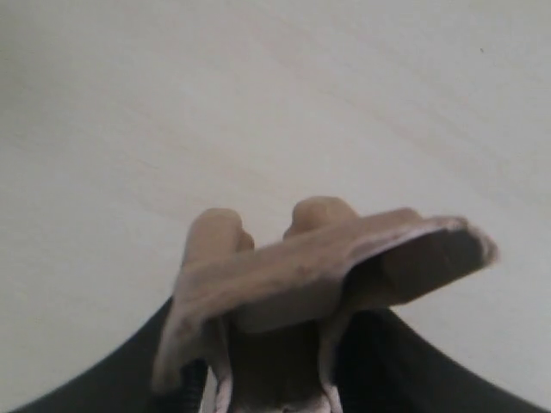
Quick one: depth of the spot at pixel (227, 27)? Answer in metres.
Approximately 0.194 m
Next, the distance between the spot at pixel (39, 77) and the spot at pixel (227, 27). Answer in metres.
Approximately 0.088 m
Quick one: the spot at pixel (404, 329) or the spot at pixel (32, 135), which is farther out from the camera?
The spot at pixel (32, 135)
